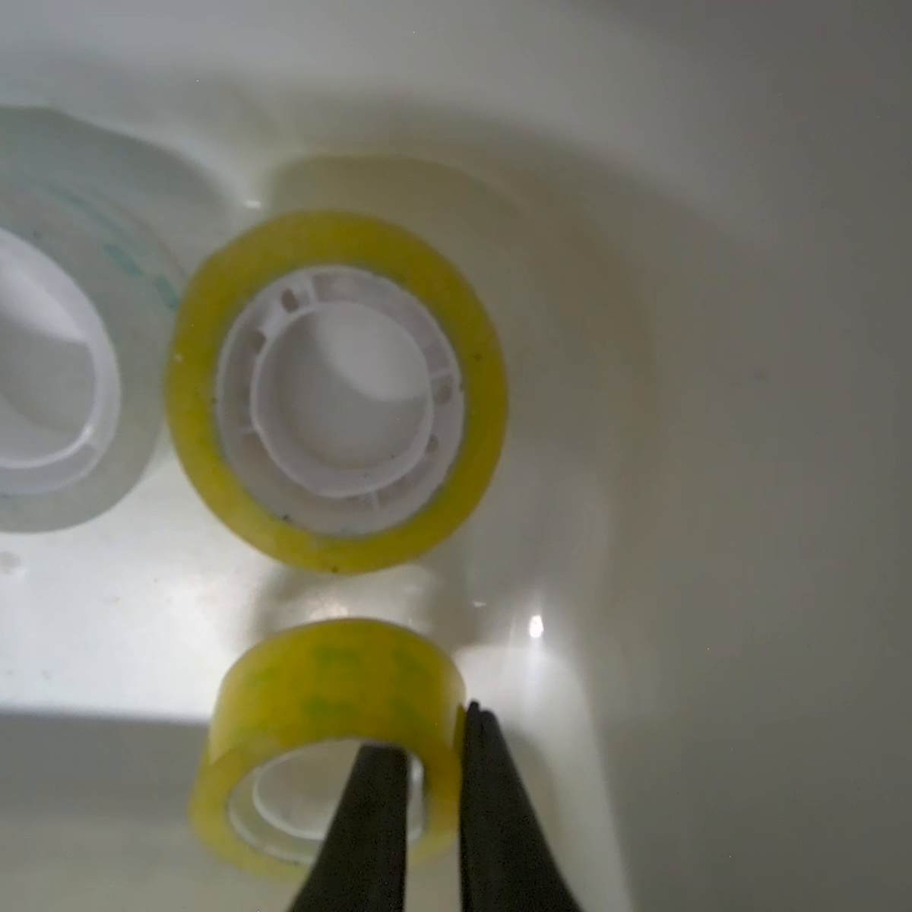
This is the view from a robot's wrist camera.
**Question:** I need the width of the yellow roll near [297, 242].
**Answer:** 4.6 cm

